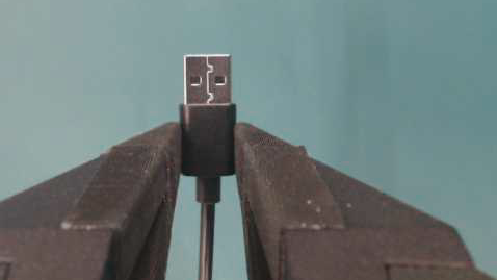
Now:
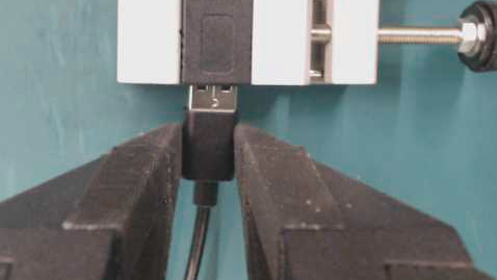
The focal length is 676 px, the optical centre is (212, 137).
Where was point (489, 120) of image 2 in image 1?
out of view
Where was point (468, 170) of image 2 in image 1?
out of view
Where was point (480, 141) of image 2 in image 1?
out of view
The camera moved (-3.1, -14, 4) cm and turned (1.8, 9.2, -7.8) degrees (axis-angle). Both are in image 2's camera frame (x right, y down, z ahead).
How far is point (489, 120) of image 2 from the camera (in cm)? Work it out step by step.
In image 1: out of view, so can't triangulate
Depth by eye ≈ 23.5 cm
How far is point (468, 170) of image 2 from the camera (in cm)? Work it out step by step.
In image 1: out of view, so can't triangulate
Depth by eye ≈ 23.6 cm
